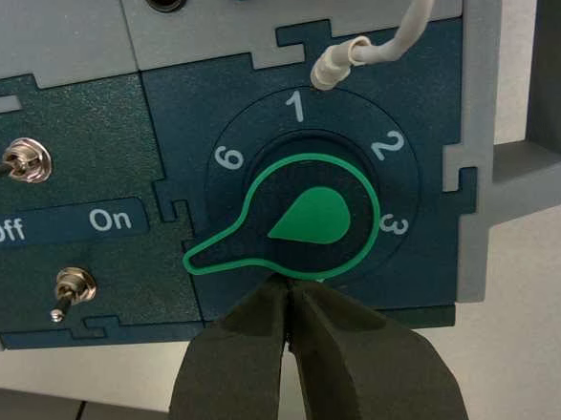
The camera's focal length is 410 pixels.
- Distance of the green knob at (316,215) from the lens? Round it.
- 0.12 m
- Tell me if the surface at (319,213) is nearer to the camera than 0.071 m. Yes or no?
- no
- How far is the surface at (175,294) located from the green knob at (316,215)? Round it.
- 0.07 m
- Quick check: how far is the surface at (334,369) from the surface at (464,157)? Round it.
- 0.09 m
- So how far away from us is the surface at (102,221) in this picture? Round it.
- 0.15 m
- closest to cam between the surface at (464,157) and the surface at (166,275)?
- the surface at (464,157)
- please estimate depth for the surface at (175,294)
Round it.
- 0.16 m
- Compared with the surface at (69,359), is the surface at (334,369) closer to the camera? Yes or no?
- yes
